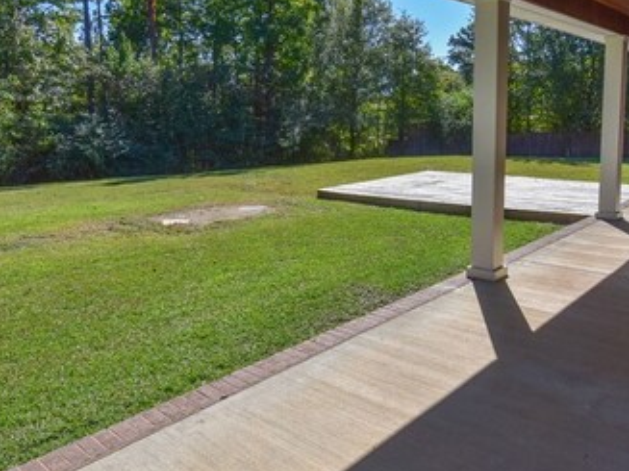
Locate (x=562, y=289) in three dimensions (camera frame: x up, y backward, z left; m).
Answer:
(-0.46, -5.05, -2.17)

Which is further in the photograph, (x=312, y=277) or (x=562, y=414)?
(x=312, y=277)

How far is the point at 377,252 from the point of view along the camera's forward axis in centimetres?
655

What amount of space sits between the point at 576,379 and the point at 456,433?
0.98m

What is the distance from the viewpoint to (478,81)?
5.13 metres

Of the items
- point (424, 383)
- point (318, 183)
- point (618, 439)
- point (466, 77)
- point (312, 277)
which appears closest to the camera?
point (618, 439)

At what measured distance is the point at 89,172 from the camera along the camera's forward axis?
17.9 meters

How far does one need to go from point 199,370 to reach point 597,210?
6885mm

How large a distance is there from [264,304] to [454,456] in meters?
2.45

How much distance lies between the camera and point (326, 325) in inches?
172

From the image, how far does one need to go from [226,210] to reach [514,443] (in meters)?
7.53

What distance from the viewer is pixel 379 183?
472 inches

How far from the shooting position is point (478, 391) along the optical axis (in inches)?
129

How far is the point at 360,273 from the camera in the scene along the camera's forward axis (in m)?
5.70

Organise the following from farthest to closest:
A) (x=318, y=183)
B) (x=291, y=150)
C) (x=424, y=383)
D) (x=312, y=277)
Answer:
(x=291, y=150) > (x=318, y=183) > (x=312, y=277) > (x=424, y=383)

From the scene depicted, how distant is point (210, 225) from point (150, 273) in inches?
100

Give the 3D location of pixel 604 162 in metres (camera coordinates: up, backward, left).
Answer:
(1.04, -8.01, -4.11)

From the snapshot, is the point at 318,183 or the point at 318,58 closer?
the point at 318,183

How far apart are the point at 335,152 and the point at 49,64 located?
10.7 metres

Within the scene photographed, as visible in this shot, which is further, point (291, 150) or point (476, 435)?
point (291, 150)

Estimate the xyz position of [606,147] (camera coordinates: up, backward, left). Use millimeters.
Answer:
(1255, -7959, -4126)

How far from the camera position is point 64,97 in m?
17.9

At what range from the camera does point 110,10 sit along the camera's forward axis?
24.5 m
